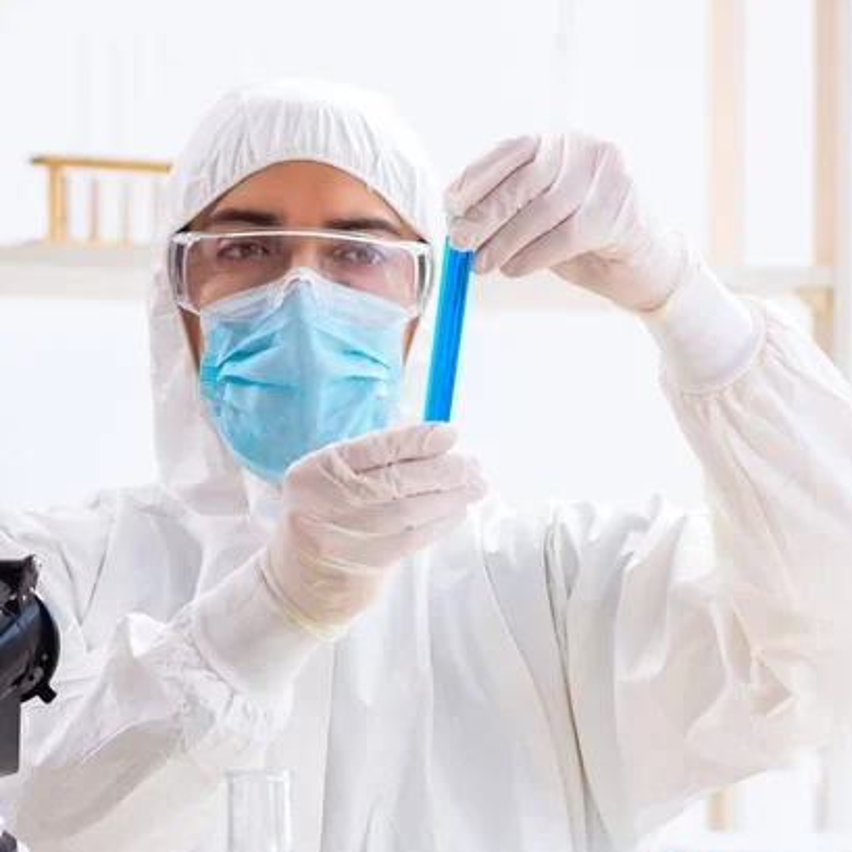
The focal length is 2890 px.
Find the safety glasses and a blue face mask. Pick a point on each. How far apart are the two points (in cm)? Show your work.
Safety glasses: pixel (290, 253), depth ~ 190.7 cm
Blue face mask: pixel (298, 369), depth ~ 184.8 cm
Offset in the image plane ~ 8.3 cm
Depth offset = 190.7 - 184.8 = 5.9 cm
Distance = sqrt(offset in the image plane**2 + depth offset**2) = sqrt(8.3**2 + 5.9**2) = 10.2 cm
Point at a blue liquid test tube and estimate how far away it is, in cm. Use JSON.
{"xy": [448, 334], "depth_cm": 160.2}
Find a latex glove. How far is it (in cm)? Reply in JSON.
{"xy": [567, 219], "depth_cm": 170.0}
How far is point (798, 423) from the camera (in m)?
1.742
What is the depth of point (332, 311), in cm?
187.7
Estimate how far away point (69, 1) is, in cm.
237.2
